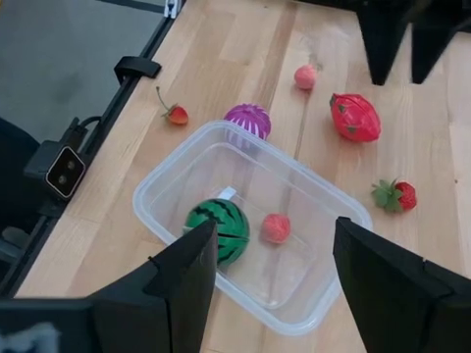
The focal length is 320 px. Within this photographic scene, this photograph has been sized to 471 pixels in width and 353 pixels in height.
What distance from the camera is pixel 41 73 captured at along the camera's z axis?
5.062ft

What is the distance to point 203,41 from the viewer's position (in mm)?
471

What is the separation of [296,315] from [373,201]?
151 mm

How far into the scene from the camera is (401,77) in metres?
0.444

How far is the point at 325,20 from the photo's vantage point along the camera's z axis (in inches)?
19.79

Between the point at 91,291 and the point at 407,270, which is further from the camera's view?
the point at 91,291

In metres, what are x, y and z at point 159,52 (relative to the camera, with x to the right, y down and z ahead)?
(-0.108, -0.177, 0.456)

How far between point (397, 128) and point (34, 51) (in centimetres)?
182.4

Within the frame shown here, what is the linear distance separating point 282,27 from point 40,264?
17.72 inches

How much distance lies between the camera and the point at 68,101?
1459 millimetres

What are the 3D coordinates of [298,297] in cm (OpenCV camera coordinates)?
(5.8, 11.3, 29.4)

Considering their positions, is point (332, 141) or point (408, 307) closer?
point (408, 307)

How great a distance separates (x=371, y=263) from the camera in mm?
77

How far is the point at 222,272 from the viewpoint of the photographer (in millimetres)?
303

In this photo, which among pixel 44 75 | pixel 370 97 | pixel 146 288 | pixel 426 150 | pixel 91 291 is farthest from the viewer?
pixel 44 75

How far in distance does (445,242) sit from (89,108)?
4.798 feet

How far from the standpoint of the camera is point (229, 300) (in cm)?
29.2
